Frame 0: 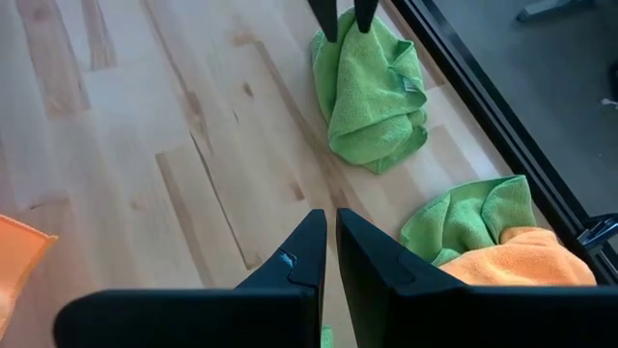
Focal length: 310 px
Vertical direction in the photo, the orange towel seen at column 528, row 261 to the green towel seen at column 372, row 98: up.
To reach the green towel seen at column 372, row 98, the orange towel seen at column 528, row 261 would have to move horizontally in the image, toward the left.
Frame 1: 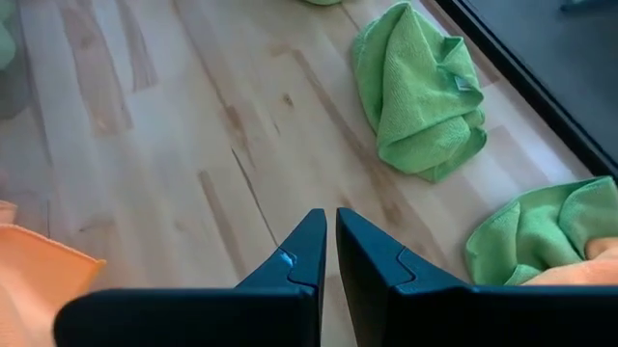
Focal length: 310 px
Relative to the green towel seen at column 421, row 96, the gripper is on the left.
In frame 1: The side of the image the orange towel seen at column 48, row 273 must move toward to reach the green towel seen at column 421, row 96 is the right.
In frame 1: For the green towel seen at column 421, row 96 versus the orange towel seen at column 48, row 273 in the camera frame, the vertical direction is up.
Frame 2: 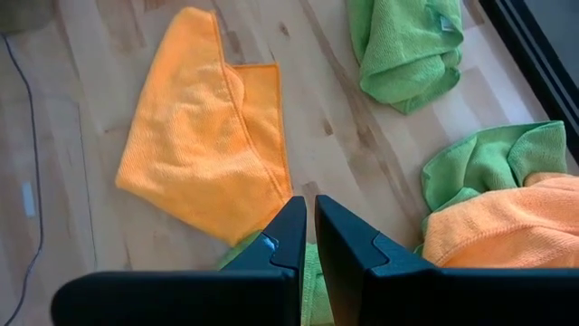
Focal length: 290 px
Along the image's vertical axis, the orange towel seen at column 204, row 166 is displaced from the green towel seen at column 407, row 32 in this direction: down.
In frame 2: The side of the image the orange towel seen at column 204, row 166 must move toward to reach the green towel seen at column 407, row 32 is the right.
